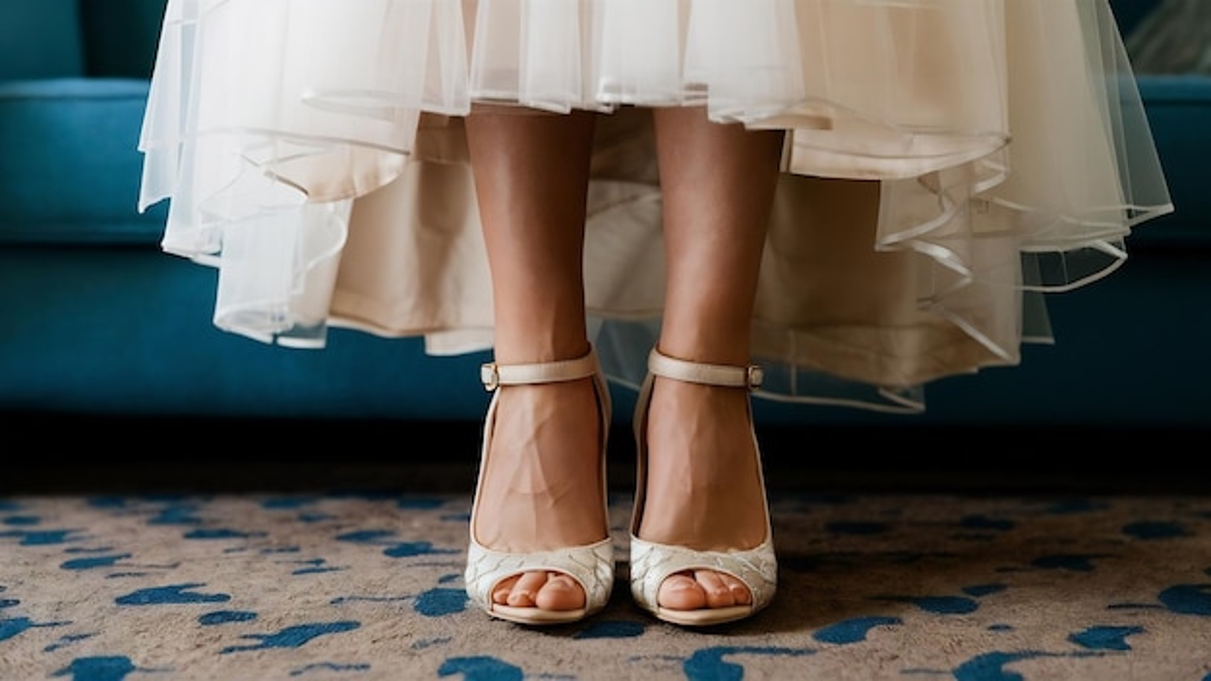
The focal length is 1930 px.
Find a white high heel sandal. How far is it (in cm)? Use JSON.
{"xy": [554, 560], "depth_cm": 115.9}
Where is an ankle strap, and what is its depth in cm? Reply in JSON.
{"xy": [538, 372], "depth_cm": 120.6}
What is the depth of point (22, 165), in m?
1.540
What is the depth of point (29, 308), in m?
1.552
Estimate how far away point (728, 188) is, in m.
1.190
